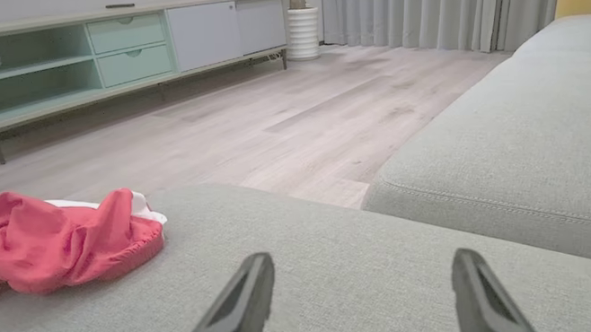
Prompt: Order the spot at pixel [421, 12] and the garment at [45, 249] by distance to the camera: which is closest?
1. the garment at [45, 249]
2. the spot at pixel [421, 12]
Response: 1

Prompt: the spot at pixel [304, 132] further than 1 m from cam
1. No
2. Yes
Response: 2

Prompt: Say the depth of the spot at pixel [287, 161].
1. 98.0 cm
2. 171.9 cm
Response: 2

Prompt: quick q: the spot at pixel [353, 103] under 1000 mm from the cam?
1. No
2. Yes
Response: 1

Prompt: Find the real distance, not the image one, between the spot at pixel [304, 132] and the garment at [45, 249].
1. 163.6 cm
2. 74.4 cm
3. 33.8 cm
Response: 1

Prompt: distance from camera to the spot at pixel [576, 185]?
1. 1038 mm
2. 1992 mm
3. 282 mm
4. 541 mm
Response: 4

